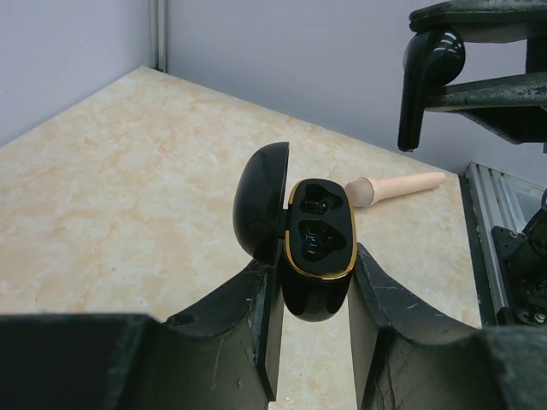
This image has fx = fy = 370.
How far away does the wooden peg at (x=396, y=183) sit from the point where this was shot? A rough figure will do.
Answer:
Approximately 61 cm.
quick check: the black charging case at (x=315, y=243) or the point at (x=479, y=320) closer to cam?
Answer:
The black charging case at (x=315, y=243), it seems.
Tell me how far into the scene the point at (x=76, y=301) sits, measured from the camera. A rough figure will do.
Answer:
Approximately 40 cm.
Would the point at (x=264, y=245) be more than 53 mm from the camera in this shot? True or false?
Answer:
True.
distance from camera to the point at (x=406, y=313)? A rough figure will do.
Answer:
Its depth is about 8 cm.
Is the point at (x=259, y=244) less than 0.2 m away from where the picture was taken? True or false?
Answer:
True.
